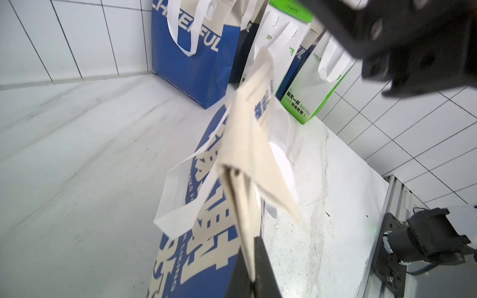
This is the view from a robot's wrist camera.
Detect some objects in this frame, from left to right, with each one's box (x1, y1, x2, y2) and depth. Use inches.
white and green paper bag: [240, 0, 313, 85], 17.2 in
white and green paper bag: [281, 32, 355, 124], 19.0 in

